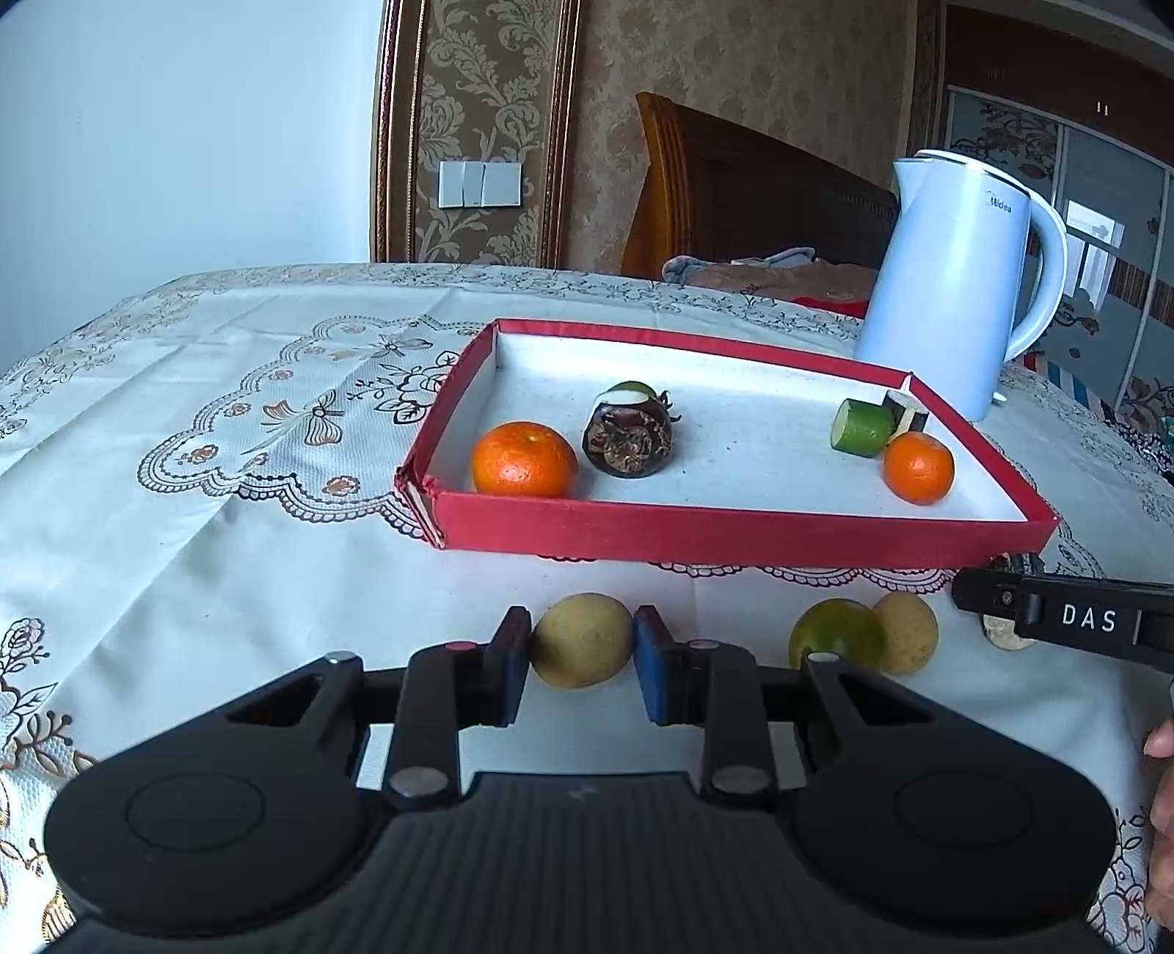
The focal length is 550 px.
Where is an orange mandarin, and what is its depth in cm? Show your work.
Pixel: (524, 460)
Edges: (471, 457), (577, 460)
Size in the image = √((577 − 471)² + (460 − 457)²) = 106 px
Actual size ≈ 4.4 cm
Depth = focal length × actual size ÷ size in the image = 550 × 4.4 ÷ 106 = 22.8 cm
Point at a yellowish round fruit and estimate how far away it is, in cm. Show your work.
Pixel: (580, 641)
Edges: (581, 594), (581, 688)
Size in the image = 688 − 594 = 94 px
Actual size ≈ 2.6 cm
Depth = focal length × actual size ÷ size in the image = 550 × 2.6 ÷ 94 = 15.2 cm
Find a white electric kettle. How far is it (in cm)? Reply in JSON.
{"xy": [954, 293], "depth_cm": 37.5}
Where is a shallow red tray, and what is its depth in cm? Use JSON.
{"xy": [734, 529], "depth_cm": 20.5}
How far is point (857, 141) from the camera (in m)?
1.76
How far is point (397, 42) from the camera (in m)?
0.66
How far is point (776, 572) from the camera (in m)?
0.22
